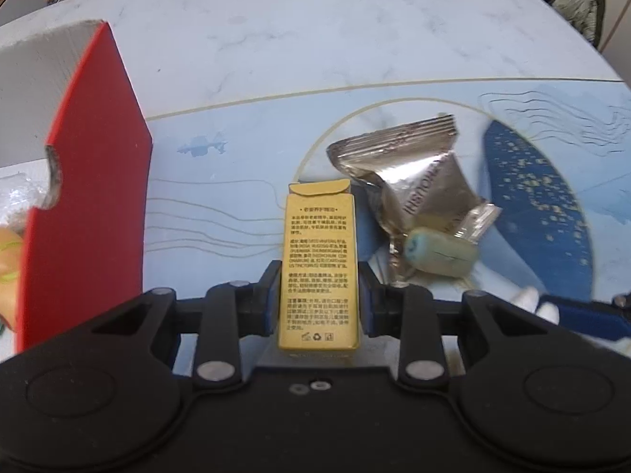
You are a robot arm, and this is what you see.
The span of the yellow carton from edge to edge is 3.0 cm.
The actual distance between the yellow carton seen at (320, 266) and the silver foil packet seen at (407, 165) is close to 8.4 cm.
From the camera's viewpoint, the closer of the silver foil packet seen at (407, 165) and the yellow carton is the yellow carton.
